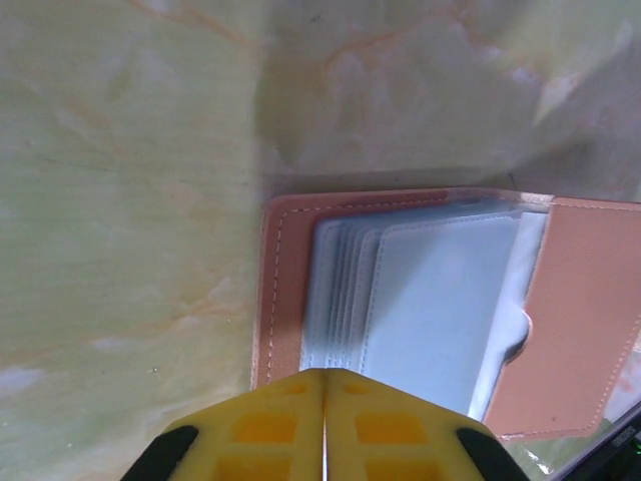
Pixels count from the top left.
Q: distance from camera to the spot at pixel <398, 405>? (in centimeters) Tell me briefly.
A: Approximately 7.2 centimetres.
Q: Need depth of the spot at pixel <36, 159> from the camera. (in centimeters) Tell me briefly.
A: Roughly 6.1 centimetres.
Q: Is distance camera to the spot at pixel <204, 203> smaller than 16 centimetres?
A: Yes
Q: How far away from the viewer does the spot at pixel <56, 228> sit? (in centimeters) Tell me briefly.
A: Somewhere near 6.6 centimetres.
